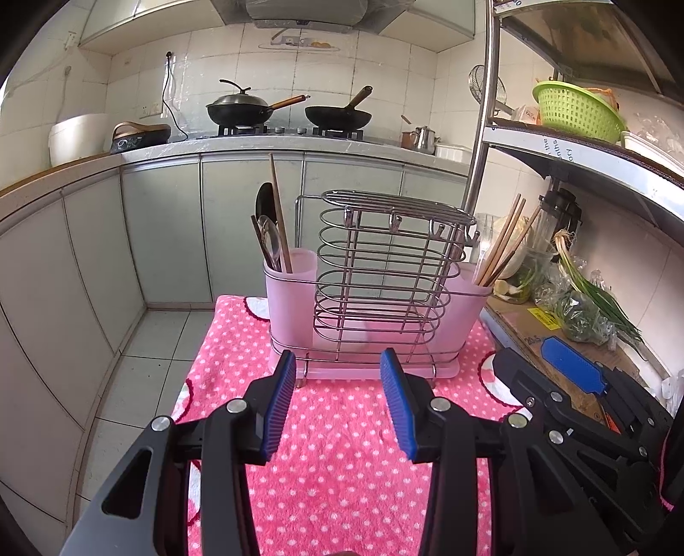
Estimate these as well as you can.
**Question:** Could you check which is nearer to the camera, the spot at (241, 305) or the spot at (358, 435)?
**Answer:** The spot at (358, 435)

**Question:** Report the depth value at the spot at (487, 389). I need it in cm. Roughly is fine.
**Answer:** Around 35 cm

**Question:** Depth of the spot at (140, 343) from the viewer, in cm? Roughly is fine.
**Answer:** Around 90 cm

